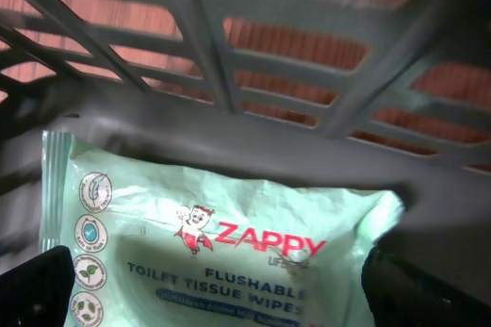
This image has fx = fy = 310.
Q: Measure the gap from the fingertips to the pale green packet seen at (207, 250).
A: 5 millimetres
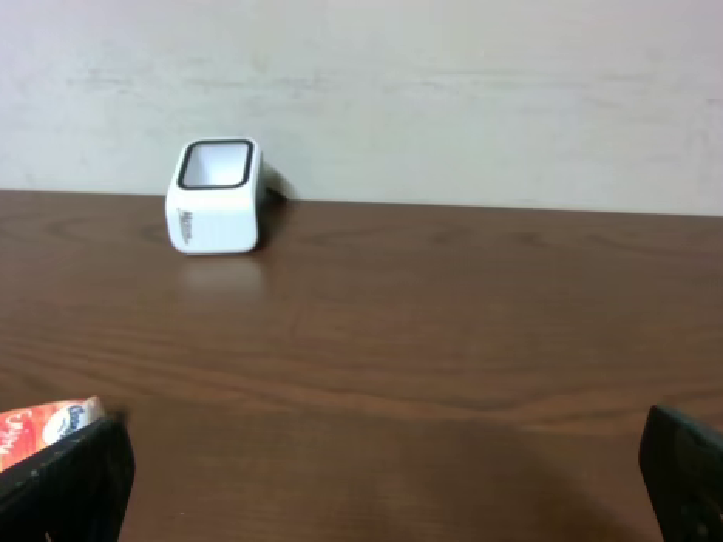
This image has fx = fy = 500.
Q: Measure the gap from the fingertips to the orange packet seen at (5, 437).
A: 275 millimetres
